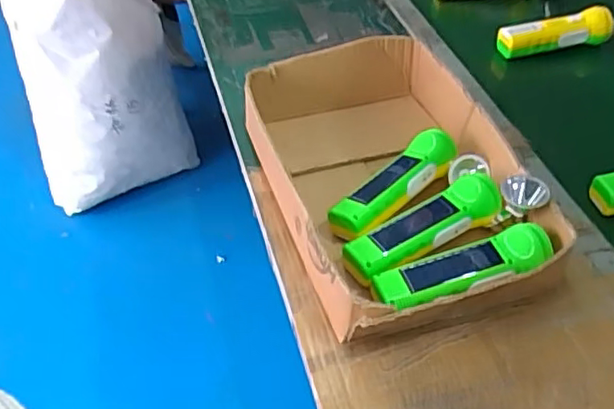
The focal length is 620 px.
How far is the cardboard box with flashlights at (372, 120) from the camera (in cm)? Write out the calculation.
Edge pixels: (347, 42), (468, 315)
True size ≈ 31.5 cm
Apparent size = √((468 - 347)² + (315 - 42)²) = 299 px
Depth = focal length · true size / apparent size = 620 · 31.5 / 299 = 65.3 cm
